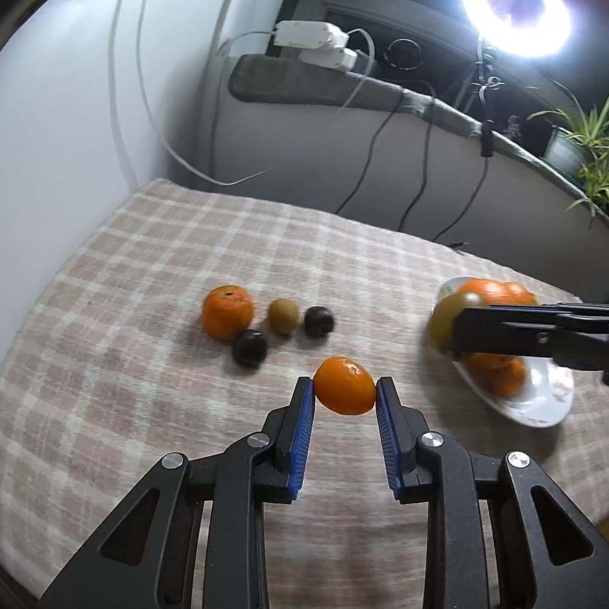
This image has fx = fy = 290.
> Quick one: the brownish fruit at (281, 311) wider than 0.9 cm? Answer yes or no.
yes
> Across the image, toward the white floral plate at (544, 400), which way does the brownish fruit at (281, 311) need to go? Left or right?
right
